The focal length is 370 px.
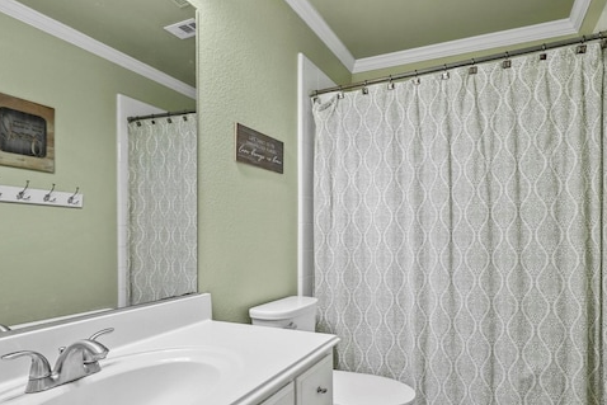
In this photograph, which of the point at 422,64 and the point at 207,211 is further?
the point at 422,64

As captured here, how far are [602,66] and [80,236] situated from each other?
2044 mm

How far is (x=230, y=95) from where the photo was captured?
162cm

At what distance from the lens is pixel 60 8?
104cm

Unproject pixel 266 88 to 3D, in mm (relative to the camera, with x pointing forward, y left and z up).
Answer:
(1868, 173, 551)

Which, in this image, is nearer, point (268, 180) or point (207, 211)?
point (207, 211)

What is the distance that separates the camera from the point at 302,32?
7.31 ft

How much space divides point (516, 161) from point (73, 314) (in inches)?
70.4

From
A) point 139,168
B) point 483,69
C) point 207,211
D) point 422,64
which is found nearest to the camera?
point 139,168

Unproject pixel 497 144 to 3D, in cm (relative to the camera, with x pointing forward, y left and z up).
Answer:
(169, -93, 28)

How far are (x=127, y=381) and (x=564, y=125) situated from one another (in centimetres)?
189

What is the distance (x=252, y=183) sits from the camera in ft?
5.65

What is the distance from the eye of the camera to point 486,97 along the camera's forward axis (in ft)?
5.69

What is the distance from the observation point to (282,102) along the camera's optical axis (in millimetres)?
2007

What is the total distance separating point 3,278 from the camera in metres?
0.87

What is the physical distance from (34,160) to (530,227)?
1801 mm

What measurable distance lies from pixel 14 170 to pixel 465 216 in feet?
5.46

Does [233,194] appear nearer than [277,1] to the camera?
Yes

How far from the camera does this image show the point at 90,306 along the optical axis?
105 cm

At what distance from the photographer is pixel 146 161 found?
124 centimetres

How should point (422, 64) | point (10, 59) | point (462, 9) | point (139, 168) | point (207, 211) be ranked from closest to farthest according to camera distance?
point (10, 59) < point (139, 168) < point (207, 211) < point (462, 9) < point (422, 64)

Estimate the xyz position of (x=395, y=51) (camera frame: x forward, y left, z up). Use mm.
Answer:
(2674, -672, 1076)

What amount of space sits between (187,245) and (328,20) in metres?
1.69
